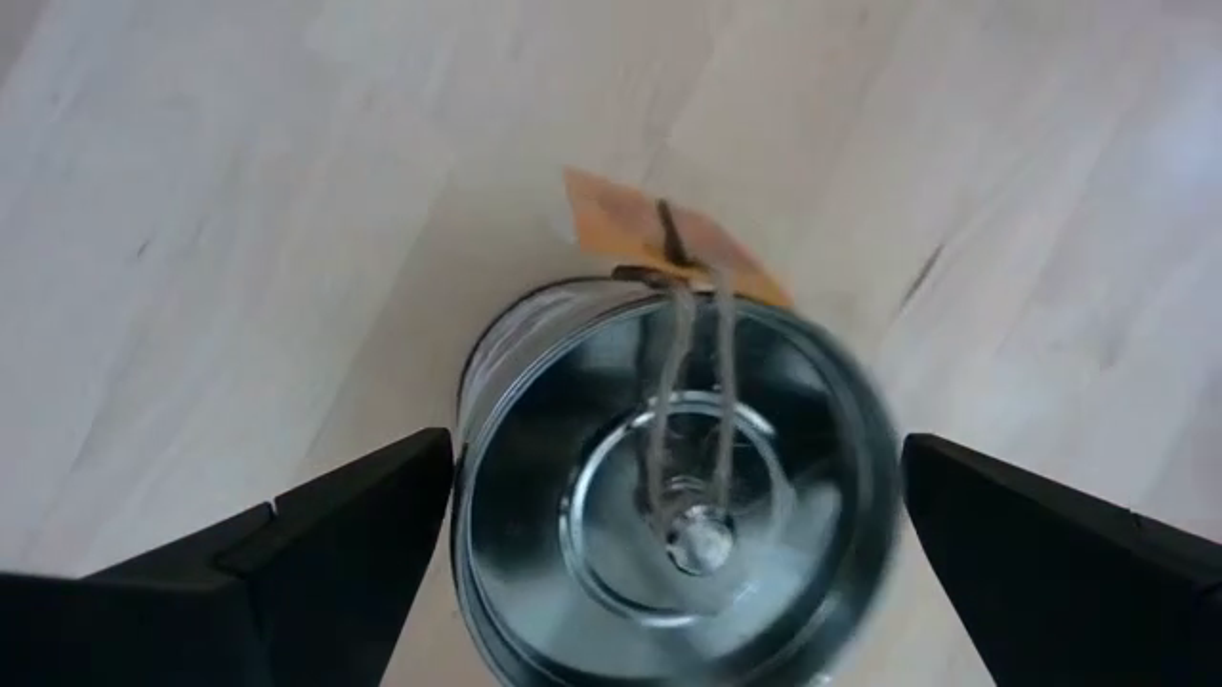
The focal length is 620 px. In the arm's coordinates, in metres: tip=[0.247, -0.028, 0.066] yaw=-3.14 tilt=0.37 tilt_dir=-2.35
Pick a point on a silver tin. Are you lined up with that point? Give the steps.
Silver tin: at (667, 499)
Going straight down, the gripper lands at: (673, 457)
Error right in the image ≈ -0.002 m
Error up in the image ≈ -0.006 m
Image right, in the arm's axes = (cos(yaw), sin(yaw)) = (cos(-3.14), sin(-3.14)) = (-1.000, -0.002)
Image up, in the arm's axes = (-sin(yaw), cos(yaw)) = (0.002, -1.000)
Move = error right × image right + error up × image up = -0.002 × (-1.000, -0.002) + (-0.006) × (0.002, -1.000) = (0.002, 0.006) m
New position = tip + move = (0.247, -0.028) + (0.002, 0.006) = (0.249, -0.022) m
Distance to move = √(0.002² + 0.006²) = 0.006 m
Lined up (within 0.02 m)? 0.006 < 0.02, so yes
